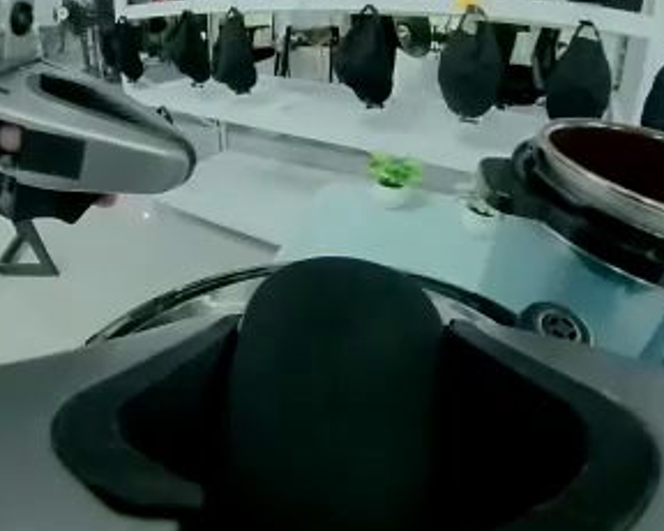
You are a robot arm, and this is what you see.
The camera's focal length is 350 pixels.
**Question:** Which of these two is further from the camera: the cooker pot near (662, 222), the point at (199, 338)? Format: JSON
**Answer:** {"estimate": "cooker pot near (662, 222)"}

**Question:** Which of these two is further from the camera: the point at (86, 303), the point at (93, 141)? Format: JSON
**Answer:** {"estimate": "point at (86, 303)"}

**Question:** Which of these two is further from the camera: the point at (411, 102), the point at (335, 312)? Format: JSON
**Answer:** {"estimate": "point at (411, 102)"}

